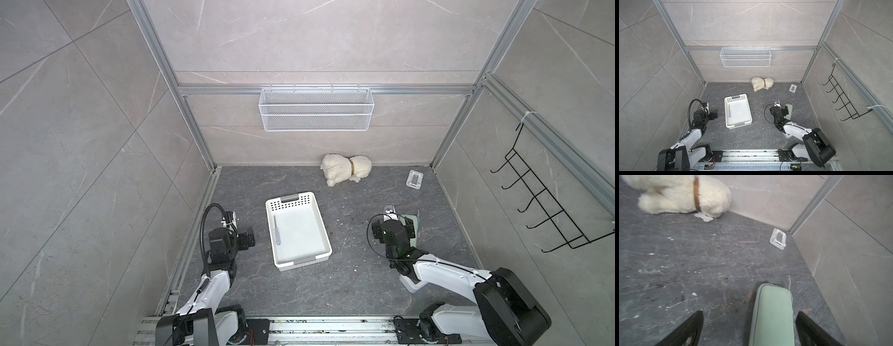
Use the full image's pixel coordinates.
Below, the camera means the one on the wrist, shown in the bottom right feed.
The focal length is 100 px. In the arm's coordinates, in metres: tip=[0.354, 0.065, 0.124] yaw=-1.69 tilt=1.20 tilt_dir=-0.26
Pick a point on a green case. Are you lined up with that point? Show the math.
Green case: pixel (773, 315)
Where the gripper would land, going straight down: (731, 330)
Gap right in the image ≈ 0.074 m
Gap up in the image ≈ 0.024 m
Image right, in the arm's axes = (cos(yaw), sin(yaw)) = (cos(-1.69), sin(-1.69)) = (-0.119, -0.993)
Image up, in the arm's axes = (-sin(yaw), cos(yaw)) = (0.993, -0.119)
Move = gap right * image right + gap up * image up = 0.074 * (-0.119, -0.993) + 0.024 * (0.993, -0.119) = (0.015, -0.076) m
New position = tip + move = (0.354, 0.065) + (0.015, -0.076) = (0.369, -0.011) m
Length of the move = sqrt(0.015^2 + (-0.076)^2) = 0.077 m
Lined up (within 0.02 m)? 0.077 >= 0.02, so no
